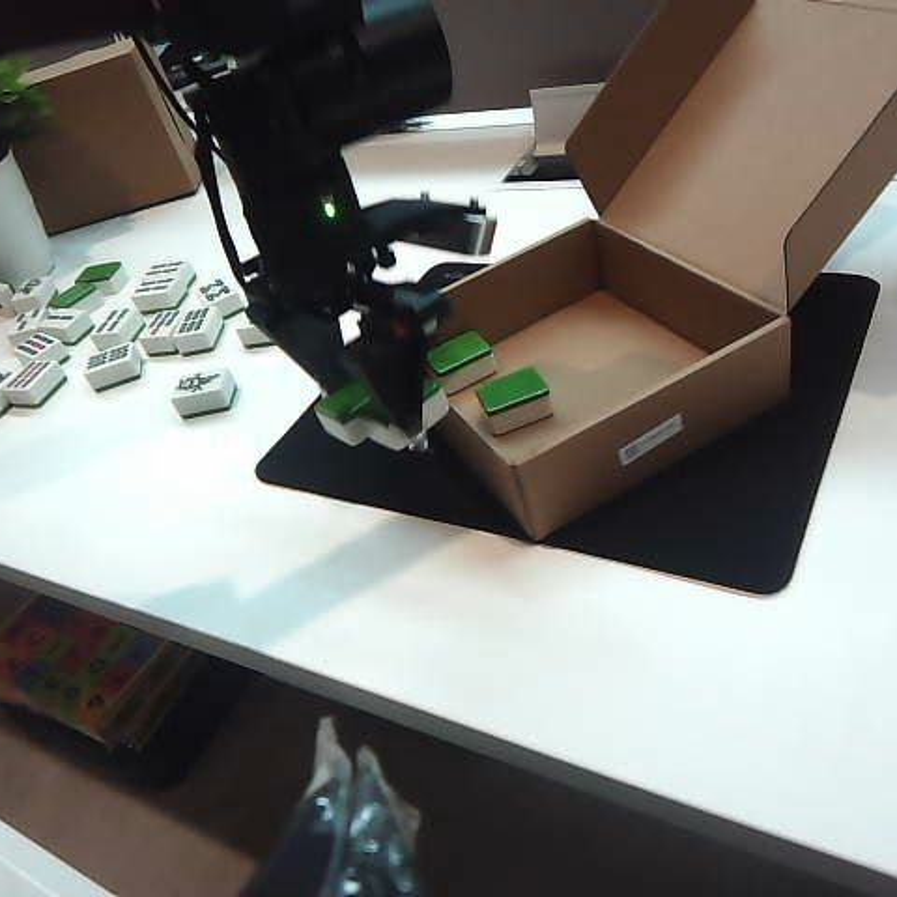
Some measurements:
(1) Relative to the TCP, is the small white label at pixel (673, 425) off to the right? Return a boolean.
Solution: True
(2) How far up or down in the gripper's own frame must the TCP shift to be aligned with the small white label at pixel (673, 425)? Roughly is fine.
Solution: Down: 16 centimetres
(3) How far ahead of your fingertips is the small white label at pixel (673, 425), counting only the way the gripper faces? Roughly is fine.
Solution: About 36 centimetres
